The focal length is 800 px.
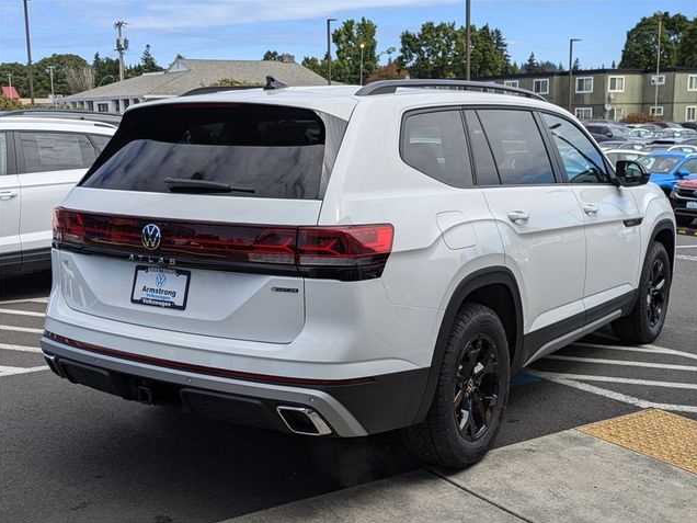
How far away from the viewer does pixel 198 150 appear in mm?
3703

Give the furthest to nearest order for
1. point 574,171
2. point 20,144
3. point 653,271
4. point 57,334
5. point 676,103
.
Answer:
point 676,103, point 20,144, point 653,271, point 574,171, point 57,334

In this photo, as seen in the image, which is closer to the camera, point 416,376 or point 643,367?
point 416,376

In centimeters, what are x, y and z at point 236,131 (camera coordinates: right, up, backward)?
(-51, 59, -366)

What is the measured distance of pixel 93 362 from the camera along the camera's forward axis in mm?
3693

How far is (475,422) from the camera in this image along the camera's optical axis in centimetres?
414

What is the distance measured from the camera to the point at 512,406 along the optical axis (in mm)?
5101

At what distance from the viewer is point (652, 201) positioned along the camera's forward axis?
6.19m

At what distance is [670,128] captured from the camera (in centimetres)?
5079

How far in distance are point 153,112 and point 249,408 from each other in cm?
163

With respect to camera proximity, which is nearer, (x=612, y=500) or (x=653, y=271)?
(x=612, y=500)

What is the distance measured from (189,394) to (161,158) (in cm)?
115

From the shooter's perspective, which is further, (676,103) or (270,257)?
(676,103)

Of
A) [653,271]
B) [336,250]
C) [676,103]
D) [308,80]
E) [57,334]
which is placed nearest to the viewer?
[336,250]

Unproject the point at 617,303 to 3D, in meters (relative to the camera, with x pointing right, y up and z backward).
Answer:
(1.90, -0.29, -5.68)

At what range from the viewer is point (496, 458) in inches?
166

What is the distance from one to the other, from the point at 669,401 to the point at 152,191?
3579mm

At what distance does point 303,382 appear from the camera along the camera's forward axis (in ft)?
10.6

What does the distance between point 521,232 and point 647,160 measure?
16.1 meters

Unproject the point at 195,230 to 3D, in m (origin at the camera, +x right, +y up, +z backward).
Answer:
(-0.65, 0.13, -3.41)

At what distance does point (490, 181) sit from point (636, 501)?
172 centimetres

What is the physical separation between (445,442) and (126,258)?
5.62ft

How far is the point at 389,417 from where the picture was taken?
11.4 feet
